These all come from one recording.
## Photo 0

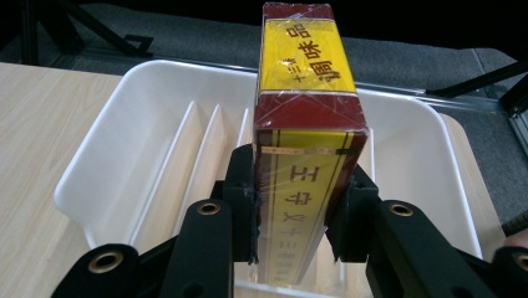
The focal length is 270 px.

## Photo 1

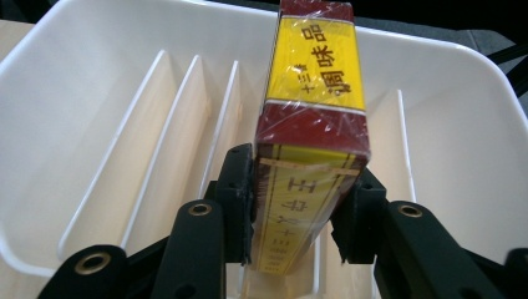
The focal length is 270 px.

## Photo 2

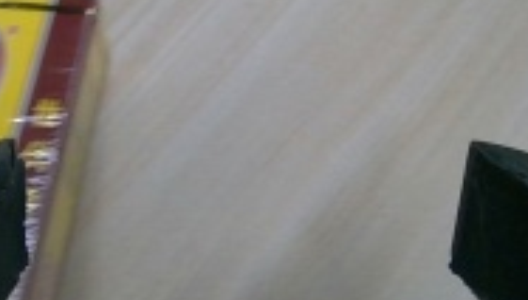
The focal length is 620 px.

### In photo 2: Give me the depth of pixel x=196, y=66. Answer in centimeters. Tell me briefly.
Roughly 17.2 centimeters.

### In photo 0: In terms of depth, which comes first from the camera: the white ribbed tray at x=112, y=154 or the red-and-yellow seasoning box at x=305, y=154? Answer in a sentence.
It's the red-and-yellow seasoning box.

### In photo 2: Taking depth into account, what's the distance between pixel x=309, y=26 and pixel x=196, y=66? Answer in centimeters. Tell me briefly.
Best guess: 3.6 centimeters.

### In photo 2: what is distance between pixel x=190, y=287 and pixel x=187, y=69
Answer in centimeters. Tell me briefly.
Straight line: 6.2 centimeters.

